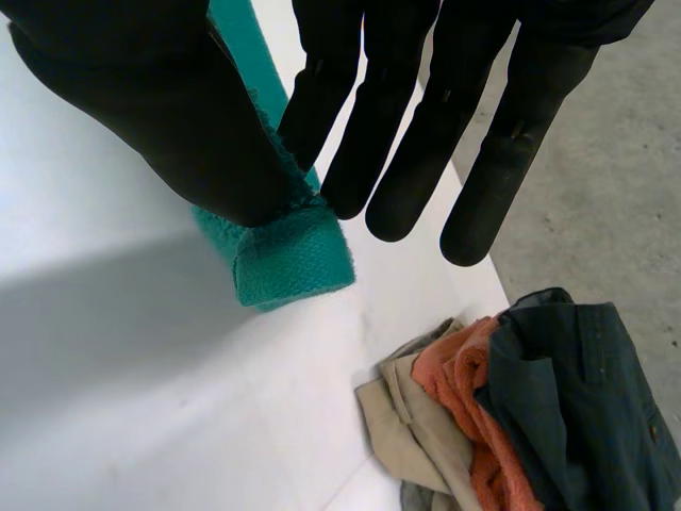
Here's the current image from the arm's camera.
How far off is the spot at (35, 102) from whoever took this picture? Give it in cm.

27.3 centimeters.

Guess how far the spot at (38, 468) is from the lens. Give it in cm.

22.0 centimeters.

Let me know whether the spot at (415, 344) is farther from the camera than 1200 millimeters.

No.

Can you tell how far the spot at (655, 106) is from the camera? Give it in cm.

55.4 centimeters.

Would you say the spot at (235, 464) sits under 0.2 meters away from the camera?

No.

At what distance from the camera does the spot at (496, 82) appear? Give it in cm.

66.4 centimeters.

